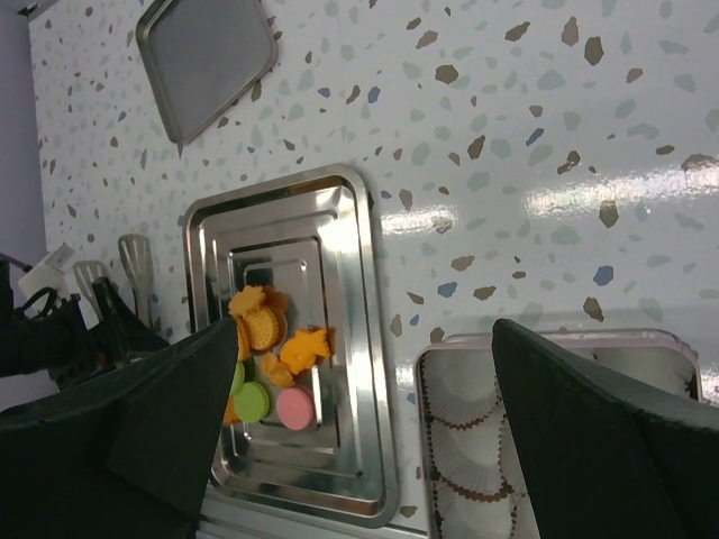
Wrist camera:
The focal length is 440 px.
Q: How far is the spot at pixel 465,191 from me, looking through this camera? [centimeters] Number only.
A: 36.9
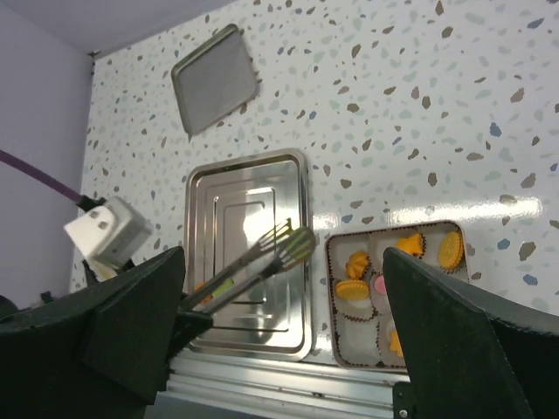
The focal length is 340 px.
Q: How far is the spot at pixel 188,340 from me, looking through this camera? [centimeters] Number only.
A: 33.2
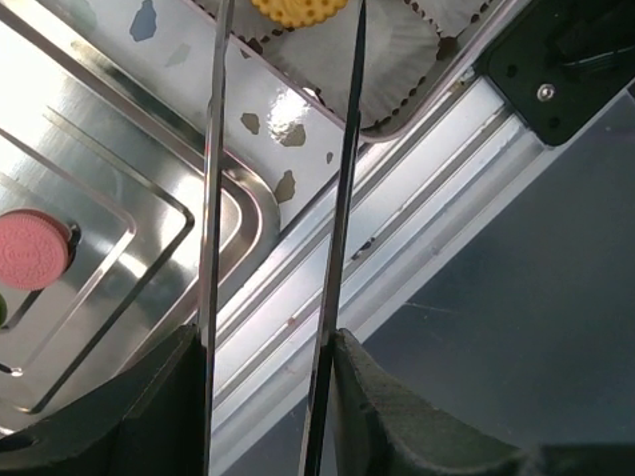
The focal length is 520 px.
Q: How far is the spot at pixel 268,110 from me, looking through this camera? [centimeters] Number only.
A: 27.0
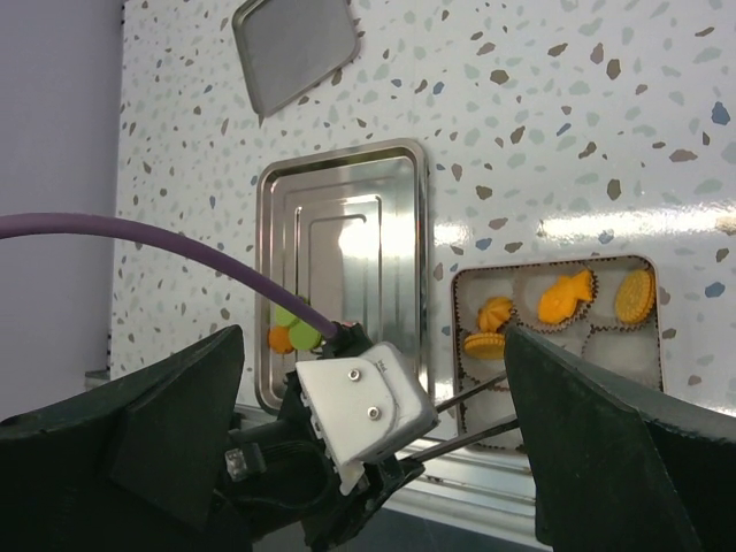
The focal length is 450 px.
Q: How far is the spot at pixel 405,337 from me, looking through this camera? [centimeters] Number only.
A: 53.3
